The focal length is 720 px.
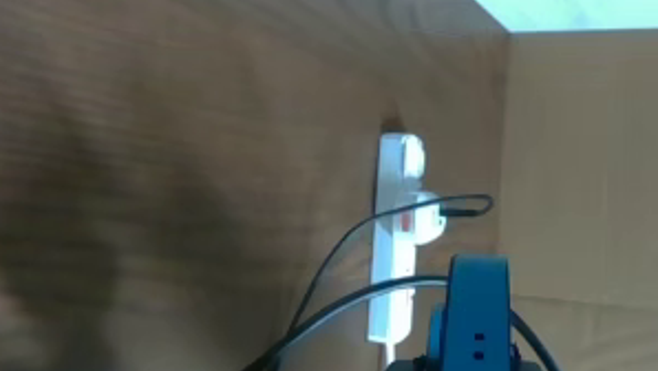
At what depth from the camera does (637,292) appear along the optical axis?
37.98 inches

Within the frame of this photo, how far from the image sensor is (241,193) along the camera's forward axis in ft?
1.76

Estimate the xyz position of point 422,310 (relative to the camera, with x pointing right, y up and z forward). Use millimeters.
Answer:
(113, -147, 850)

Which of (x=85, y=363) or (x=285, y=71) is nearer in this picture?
(x=85, y=363)

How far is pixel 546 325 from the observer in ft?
3.37

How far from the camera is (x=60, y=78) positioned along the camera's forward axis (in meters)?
0.40

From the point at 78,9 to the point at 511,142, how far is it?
78.8 centimetres

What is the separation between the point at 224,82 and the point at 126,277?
14.6cm

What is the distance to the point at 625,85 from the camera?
3.249 feet

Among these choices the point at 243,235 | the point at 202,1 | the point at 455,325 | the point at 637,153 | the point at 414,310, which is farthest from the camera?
the point at 637,153

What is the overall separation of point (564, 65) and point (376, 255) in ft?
1.67

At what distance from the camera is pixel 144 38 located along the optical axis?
1.459 ft

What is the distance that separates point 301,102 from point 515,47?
59.8cm

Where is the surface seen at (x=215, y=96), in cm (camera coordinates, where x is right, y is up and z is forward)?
(-7.3, 6.1, 50.3)

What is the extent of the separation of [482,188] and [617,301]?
9.91 inches

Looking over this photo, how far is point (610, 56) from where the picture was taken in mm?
1005

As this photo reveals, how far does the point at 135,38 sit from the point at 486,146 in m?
0.68

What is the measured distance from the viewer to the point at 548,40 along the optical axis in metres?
1.06

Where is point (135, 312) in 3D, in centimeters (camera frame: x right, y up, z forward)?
(-11.0, -7.4, 45.5)

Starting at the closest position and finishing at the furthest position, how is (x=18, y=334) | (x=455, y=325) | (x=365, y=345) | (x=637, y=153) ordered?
(x=455, y=325) < (x=18, y=334) < (x=365, y=345) < (x=637, y=153)

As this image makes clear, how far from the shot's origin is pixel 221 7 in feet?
1.65

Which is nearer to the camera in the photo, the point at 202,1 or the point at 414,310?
the point at 202,1

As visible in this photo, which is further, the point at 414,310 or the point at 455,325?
the point at 414,310
